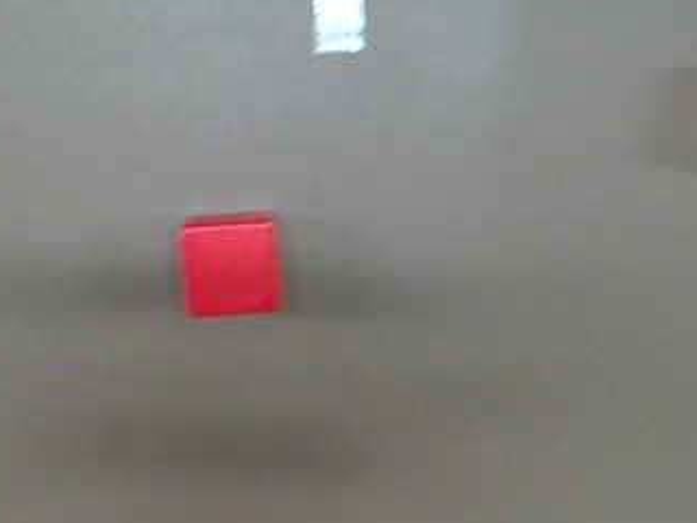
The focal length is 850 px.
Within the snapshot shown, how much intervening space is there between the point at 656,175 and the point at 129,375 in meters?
0.318

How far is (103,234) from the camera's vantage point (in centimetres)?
46.8

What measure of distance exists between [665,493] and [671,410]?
0.173ft

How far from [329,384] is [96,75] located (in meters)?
0.219

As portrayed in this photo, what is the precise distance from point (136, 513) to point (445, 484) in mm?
189

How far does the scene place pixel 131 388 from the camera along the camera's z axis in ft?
1.584

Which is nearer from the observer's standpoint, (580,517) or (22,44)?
(22,44)

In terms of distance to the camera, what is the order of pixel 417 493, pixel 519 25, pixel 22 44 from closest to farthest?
1. pixel 22 44
2. pixel 519 25
3. pixel 417 493

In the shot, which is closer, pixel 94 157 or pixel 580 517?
pixel 94 157

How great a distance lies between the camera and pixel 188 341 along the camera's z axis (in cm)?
48.3

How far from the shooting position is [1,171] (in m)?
0.456

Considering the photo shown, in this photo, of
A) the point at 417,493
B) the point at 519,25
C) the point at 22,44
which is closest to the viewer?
the point at 22,44

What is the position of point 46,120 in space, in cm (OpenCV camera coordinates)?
(-16.6, -7.8, 45.5)

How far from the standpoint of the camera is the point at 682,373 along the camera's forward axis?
0.519 metres

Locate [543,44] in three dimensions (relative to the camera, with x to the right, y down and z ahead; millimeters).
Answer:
(102, -115, 482)

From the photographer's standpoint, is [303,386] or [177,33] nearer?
[177,33]

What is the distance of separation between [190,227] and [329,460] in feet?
0.557

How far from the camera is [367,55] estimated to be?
18.57 inches

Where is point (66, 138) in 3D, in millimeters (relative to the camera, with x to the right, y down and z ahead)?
(-156, -68, 458)

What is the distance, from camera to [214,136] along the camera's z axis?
0.468 metres

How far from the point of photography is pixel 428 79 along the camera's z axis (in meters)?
0.477

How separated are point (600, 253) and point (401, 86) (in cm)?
14.7

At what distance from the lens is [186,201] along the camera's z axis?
0.472 m
